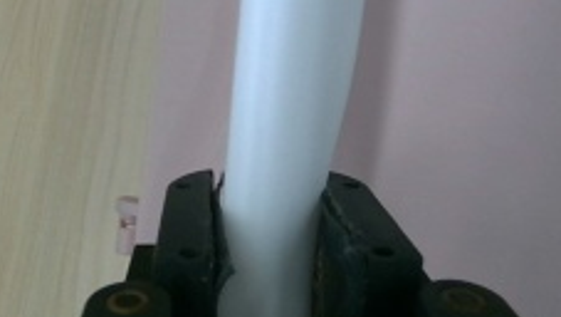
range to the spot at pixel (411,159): 31.0 cm
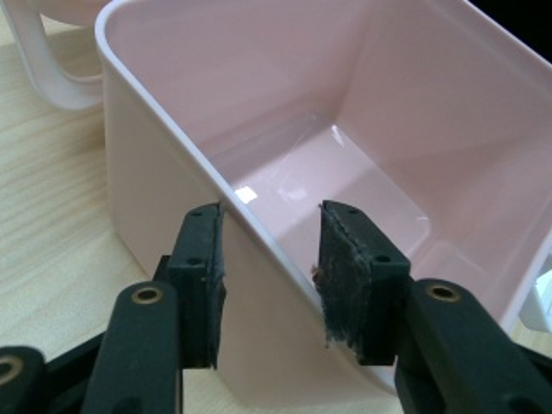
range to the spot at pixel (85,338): 18.0 cm
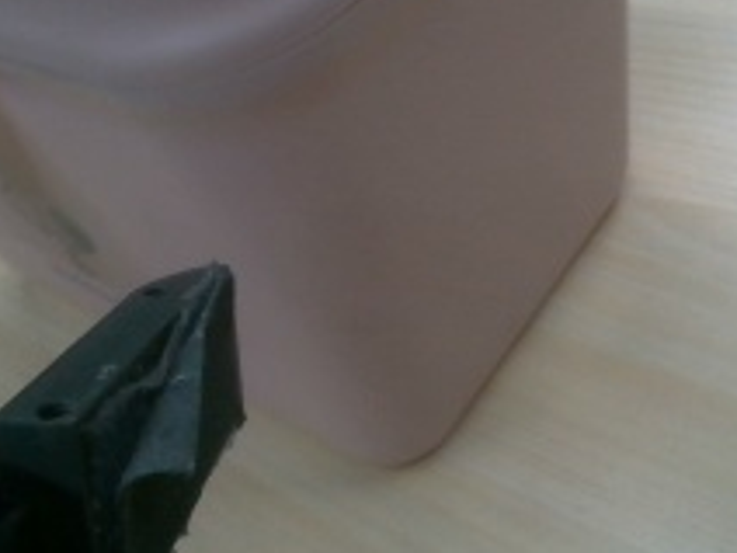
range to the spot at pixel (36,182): 21.1 cm
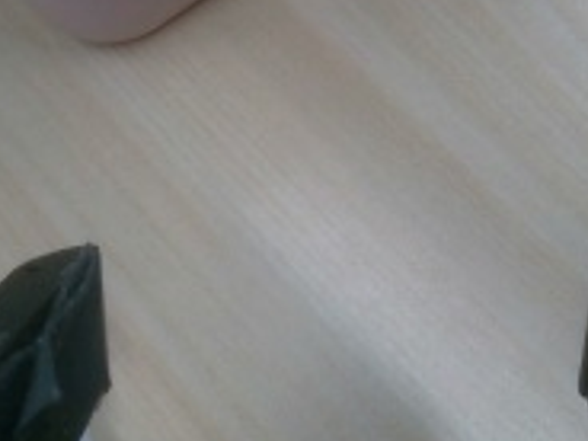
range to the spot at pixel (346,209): 16.5 cm
